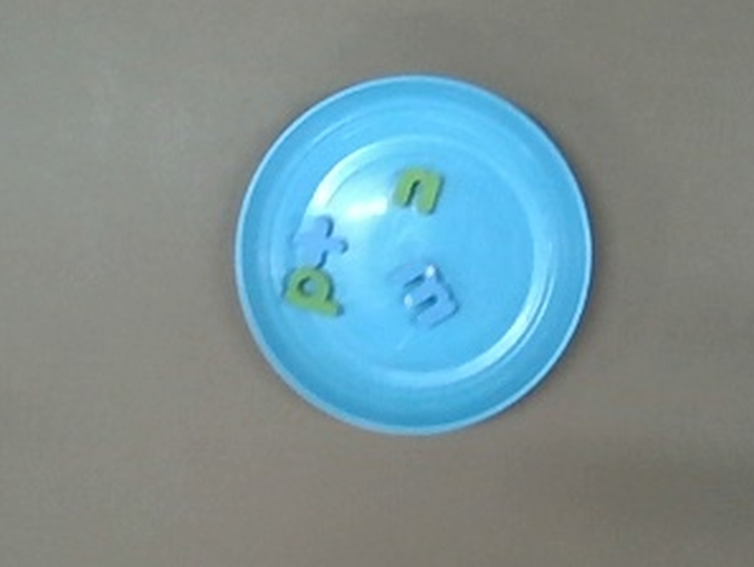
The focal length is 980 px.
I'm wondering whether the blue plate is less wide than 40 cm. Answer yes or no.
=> Yes
